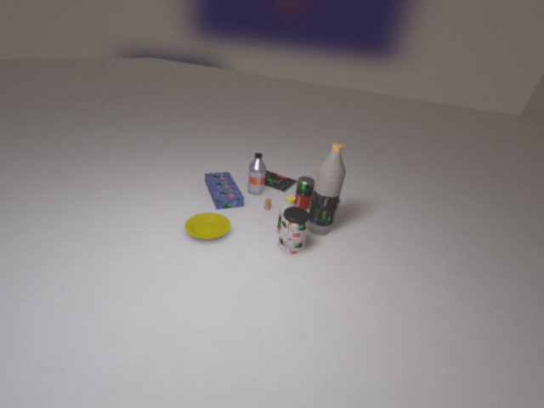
Relative to the camera, the spot at pixel x=278, y=188 sits at a depth of 47.8 inches.
The real-world distance between the jar at x=293, y=229 and the plate at x=207, y=225 is approximately 12.2 inches.
The can at x=304, y=192 and the spot at pixel x=352, y=165 sit about 25.9 inches from each other.
Of the book at x=278, y=181 and the can at x=304, y=192, the lower depth value goes to the can.
Seen from the camera, the spot at pixel x=341, y=215 lies further off than the plate at x=207, y=225 by about 6.2 inches.
The spot at pixel x=328, y=210 has a depth from the camera of 35.6 inches.
